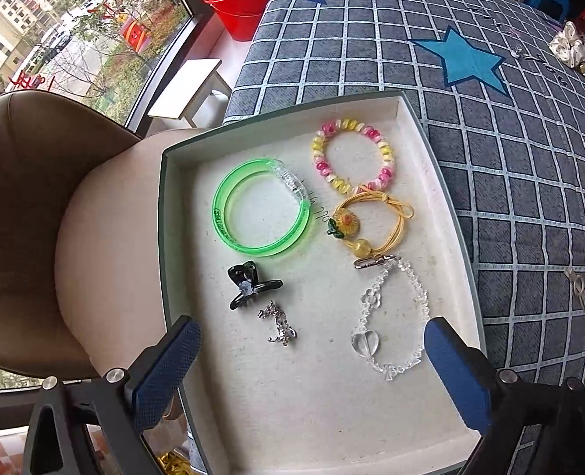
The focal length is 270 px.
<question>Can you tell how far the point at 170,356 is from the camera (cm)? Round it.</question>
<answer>8 cm.</answer>
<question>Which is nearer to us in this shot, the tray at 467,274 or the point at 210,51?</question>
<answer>The tray at 467,274.</answer>
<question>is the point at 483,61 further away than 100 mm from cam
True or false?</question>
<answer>True.</answer>
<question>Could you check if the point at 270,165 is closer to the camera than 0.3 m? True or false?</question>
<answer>True.</answer>
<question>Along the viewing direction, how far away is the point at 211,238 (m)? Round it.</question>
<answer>0.22 m.</answer>
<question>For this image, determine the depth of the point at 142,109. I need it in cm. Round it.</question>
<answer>83 cm.</answer>
